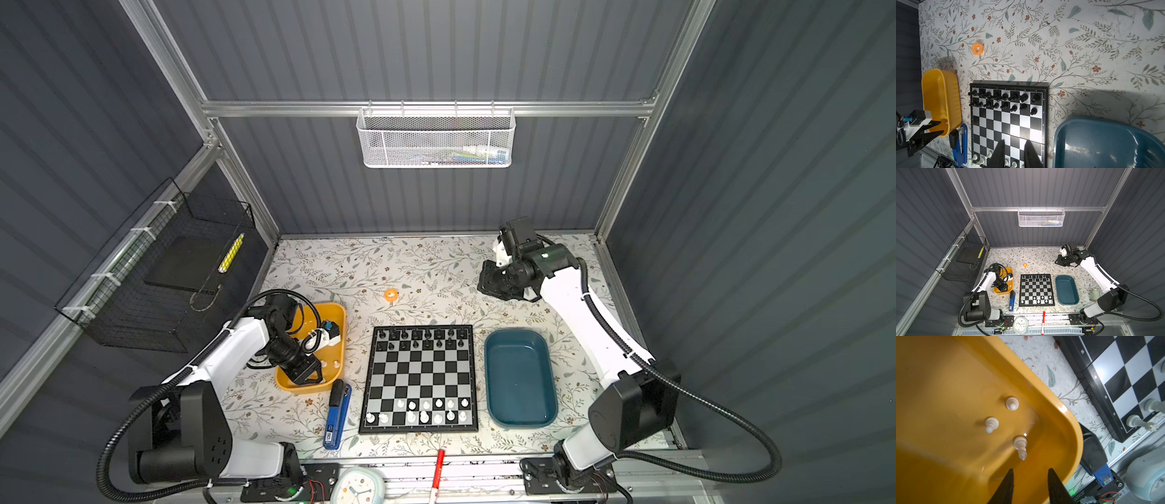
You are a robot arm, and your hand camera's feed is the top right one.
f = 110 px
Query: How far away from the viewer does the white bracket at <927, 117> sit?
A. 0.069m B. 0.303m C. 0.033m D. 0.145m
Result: B. 0.303m
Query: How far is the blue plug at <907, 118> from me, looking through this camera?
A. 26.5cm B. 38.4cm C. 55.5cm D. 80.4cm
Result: A. 26.5cm
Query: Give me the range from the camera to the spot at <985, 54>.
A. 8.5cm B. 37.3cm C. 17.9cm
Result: B. 37.3cm
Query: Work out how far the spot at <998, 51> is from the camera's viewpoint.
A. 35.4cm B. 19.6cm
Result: A. 35.4cm
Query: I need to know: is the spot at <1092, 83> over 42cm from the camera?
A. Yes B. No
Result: B. No
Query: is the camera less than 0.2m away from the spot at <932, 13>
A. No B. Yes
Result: A. No
